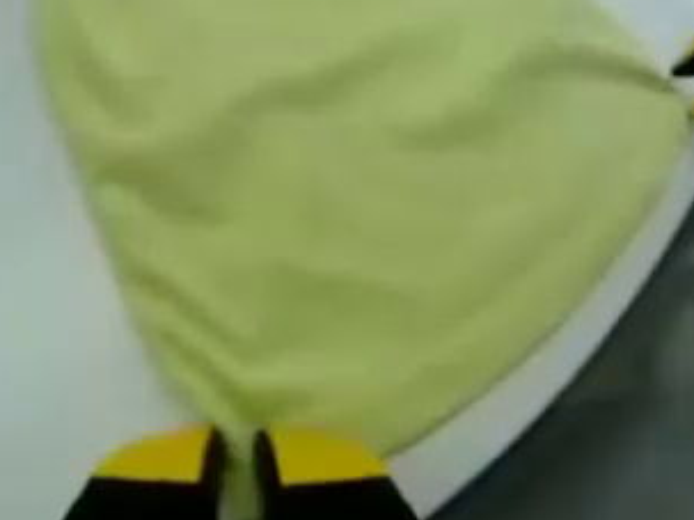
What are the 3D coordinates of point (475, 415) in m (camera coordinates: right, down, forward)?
(0.042, 0.049, 0.146)

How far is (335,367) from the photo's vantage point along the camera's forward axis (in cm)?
13.6

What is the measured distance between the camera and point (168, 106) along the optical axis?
15.0cm

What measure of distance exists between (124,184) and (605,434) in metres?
0.204

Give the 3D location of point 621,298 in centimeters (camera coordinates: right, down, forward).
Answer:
(12.0, 1.8, 18.6)

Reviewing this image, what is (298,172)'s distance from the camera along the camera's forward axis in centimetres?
15.6

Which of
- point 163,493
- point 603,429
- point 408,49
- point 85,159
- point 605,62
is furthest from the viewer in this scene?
point 605,62

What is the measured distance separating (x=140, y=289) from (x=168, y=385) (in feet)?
0.095

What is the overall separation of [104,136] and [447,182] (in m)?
0.121

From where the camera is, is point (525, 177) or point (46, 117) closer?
point (46, 117)

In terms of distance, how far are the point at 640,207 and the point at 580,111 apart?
2.23 inches

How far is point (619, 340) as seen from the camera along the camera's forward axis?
187 mm

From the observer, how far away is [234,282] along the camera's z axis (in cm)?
13.6

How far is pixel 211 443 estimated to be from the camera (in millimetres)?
108

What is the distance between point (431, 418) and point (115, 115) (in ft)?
0.461

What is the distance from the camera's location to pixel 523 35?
0.230m

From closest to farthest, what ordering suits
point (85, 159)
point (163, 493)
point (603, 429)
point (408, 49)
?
point (163, 493) < point (85, 159) < point (603, 429) < point (408, 49)

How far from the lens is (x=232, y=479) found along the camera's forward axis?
114mm

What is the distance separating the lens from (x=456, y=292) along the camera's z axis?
15.9cm

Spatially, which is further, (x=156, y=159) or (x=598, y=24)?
(x=598, y=24)

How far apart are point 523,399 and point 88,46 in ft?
0.660

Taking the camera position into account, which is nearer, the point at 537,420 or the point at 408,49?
the point at 537,420

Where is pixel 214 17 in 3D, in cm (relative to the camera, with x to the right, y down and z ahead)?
(-5.0, -9.8, 17.4)
